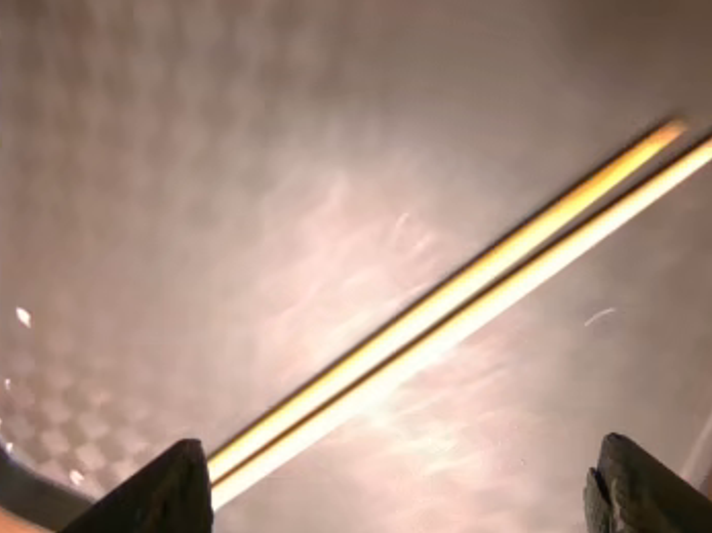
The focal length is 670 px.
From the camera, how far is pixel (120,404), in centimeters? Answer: approximately 26.8 centimeters
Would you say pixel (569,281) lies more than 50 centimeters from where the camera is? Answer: no
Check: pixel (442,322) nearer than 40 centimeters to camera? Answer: yes
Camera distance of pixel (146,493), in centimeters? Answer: approximately 7.7 centimeters
